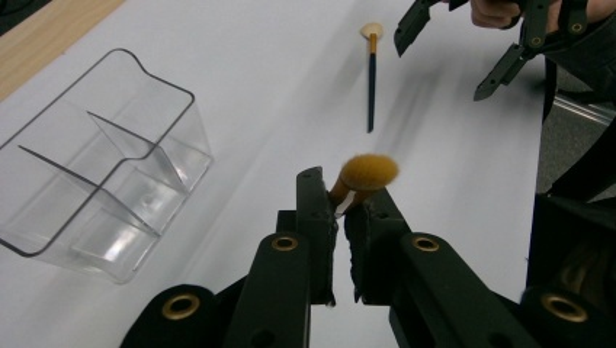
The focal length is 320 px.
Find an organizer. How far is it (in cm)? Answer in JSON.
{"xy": [93, 167], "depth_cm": 23.0}
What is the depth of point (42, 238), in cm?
20.4
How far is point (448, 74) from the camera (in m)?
0.369
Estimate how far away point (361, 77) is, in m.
0.353
